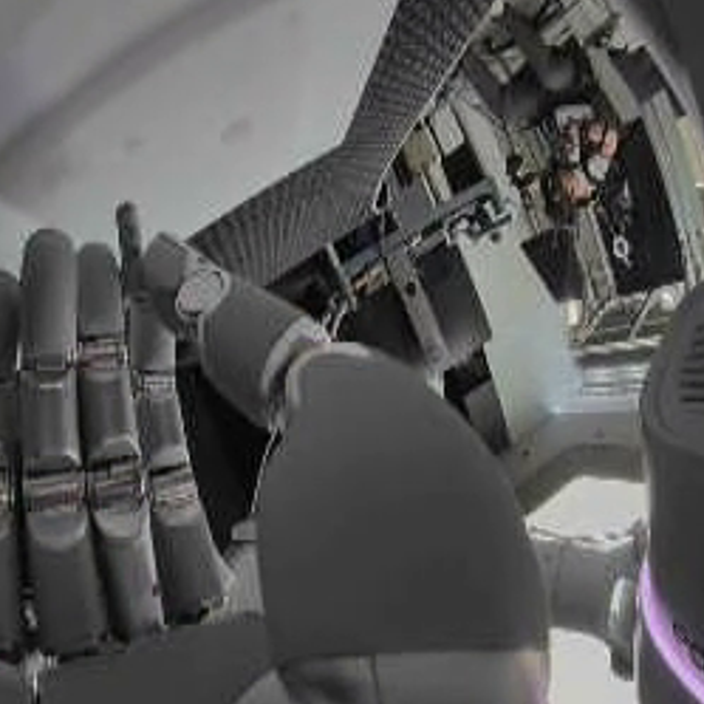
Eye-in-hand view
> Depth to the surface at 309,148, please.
about 242 mm
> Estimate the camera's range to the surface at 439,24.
about 191 mm
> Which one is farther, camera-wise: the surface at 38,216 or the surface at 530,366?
the surface at 530,366
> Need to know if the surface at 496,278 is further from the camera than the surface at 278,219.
yes
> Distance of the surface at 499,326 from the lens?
about 3383 mm
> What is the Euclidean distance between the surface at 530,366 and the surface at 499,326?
about 460 mm
